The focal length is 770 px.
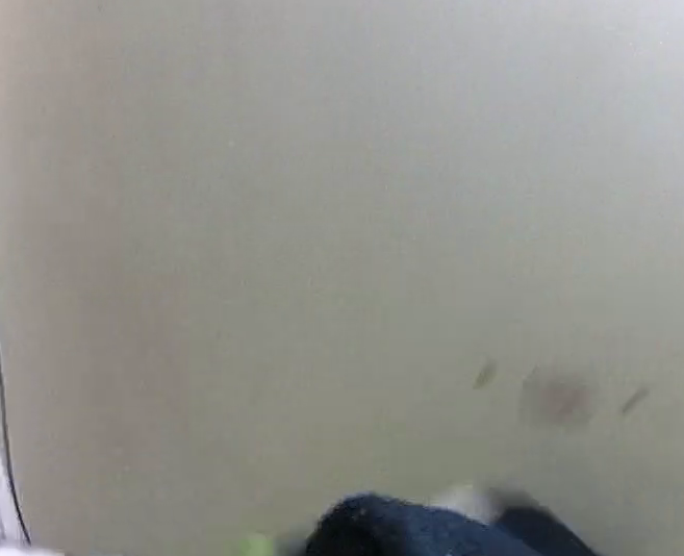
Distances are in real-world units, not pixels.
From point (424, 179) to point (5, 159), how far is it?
407 millimetres

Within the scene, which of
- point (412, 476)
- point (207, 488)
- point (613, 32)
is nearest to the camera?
point (613, 32)

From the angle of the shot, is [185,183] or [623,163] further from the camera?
[185,183]

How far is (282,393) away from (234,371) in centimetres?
4.0

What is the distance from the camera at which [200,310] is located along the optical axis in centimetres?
50.0

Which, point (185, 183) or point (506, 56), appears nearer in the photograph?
point (506, 56)

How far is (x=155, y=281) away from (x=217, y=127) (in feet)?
0.40

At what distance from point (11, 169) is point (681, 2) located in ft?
1.73

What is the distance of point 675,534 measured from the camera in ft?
1.07

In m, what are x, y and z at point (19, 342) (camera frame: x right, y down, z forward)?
(-0.291, 0.049, 0.653)

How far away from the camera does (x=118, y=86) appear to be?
514 millimetres

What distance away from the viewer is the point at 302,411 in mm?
458

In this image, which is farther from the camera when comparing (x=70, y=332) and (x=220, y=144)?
(x=70, y=332)

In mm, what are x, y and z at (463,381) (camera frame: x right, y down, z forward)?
(61, 52, 387)

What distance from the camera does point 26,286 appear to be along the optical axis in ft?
2.07

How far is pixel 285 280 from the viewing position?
0.45 m

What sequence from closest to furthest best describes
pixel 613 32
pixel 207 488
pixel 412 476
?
1. pixel 613 32
2. pixel 412 476
3. pixel 207 488

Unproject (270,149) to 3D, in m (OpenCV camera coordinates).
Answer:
(-0.042, -0.074, 0.440)

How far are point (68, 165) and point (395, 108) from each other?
0.29 meters

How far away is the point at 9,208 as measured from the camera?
0.62 metres

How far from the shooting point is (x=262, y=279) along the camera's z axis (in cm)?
46.0

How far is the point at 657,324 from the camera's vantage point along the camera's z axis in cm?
32.0

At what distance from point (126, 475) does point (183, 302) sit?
17.2 centimetres
